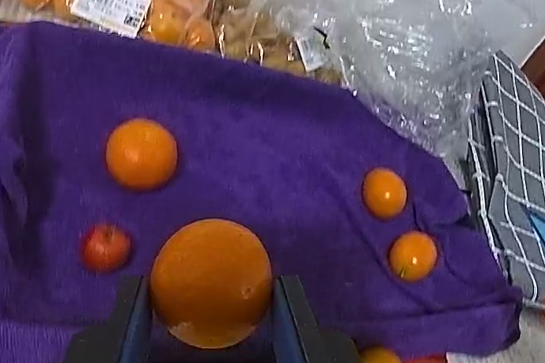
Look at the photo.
**Question:** To pick up the small red fruit, how wide is it across? Tell me briefly.
**Answer:** It measures about 24mm.

**Question:** How far from the camera would you say the purple towel is? Tell me briefly.
**Answer:** I'd say 344mm.

**Question:** Camera distance of the small red fruit? Tell me briefly.
**Answer:** 222mm, roughly.

**Question:** distance between the purple towel at column 217, row 122 and the small red fruit at column 104, row 247? Tell me briefly.
**Answer:** My estimate is 151mm.

